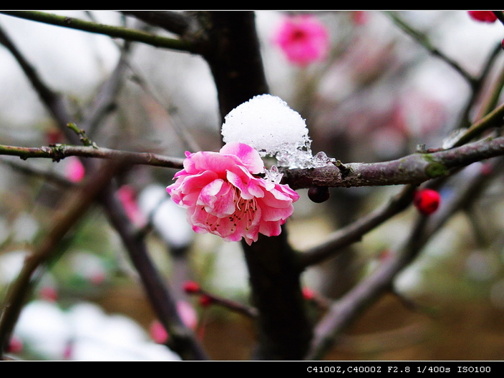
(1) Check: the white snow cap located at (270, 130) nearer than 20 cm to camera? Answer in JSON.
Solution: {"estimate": true}
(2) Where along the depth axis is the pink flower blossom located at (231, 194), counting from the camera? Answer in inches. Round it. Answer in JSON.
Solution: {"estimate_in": 4}
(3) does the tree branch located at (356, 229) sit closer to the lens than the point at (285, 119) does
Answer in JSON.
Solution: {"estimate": false}
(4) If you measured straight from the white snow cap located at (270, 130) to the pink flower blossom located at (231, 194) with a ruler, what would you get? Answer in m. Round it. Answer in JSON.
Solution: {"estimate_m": 0.02}
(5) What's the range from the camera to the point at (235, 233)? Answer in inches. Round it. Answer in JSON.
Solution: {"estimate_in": 4}
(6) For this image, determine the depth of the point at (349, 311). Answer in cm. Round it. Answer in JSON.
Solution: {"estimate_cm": 20}
